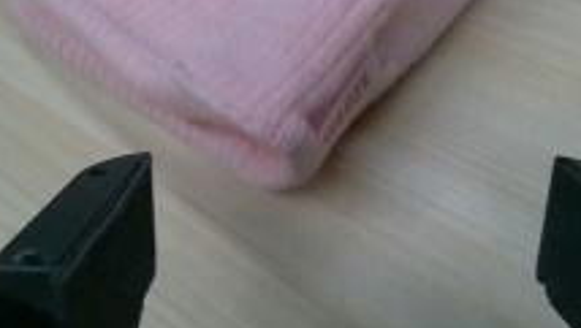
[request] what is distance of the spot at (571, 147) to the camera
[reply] 0.144 m.
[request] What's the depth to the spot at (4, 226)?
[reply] 0.167 m.
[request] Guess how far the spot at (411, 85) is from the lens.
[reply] 0.161 m.
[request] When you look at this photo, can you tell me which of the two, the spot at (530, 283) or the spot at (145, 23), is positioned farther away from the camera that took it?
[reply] The spot at (145, 23).
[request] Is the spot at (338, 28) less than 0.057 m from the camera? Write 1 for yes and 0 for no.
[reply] 0
